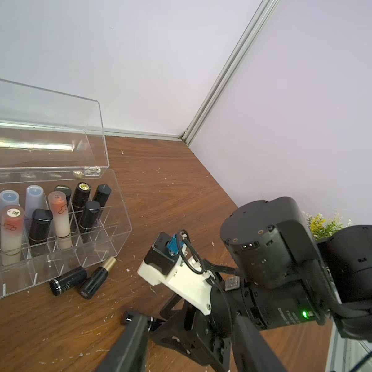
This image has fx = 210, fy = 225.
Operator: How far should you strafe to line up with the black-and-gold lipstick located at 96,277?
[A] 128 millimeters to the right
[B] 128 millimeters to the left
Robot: [B] 128 millimeters to the left
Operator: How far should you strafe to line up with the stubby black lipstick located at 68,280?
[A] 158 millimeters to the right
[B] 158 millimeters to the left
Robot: [B] 158 millimeters to the left
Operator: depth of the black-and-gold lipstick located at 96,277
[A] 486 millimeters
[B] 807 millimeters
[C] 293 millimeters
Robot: [C] 293 millimeters
